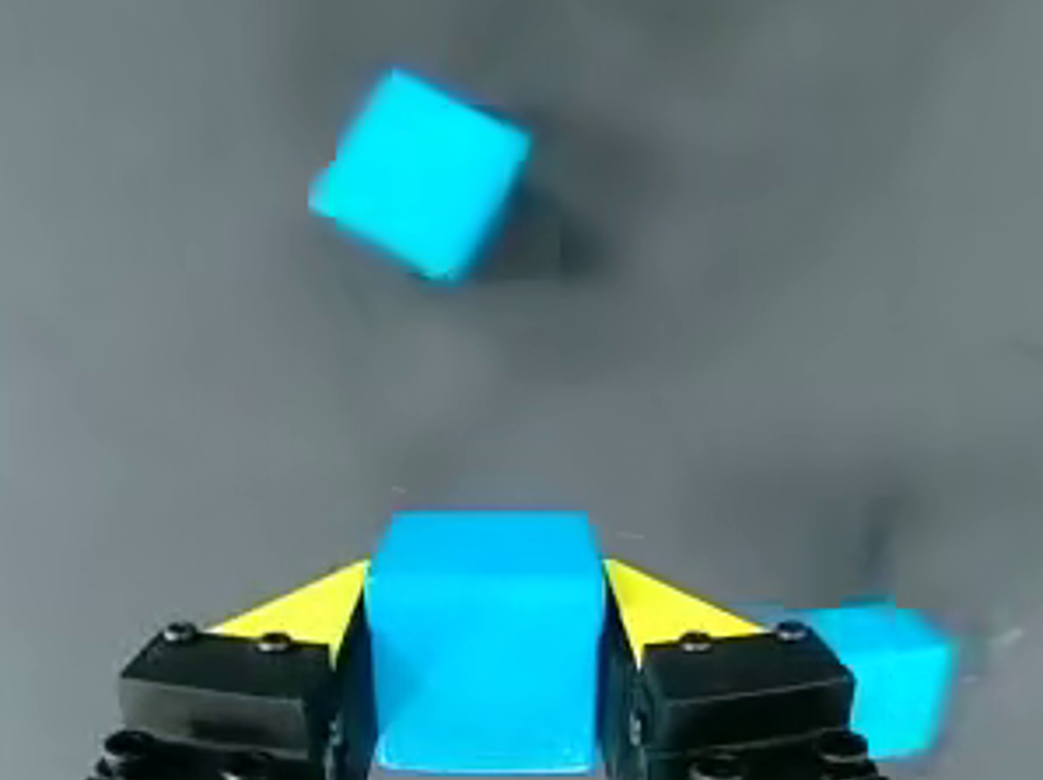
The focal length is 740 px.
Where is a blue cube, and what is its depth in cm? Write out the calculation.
Pixel: (414, 187)
Edge pixels: (347, 129), (498, 218)
Apparent span = √((498 − 347)² + (218 − 129)²) = 175 px
Physical span ≈ 3.3 cm
Distance = focal length × physical span ÷ apparent span = 740 × 3.3 ÷ 175 = 14.0 cm
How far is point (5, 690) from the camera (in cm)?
16.5
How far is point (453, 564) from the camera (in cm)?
8.8
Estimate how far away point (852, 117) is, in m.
0.16
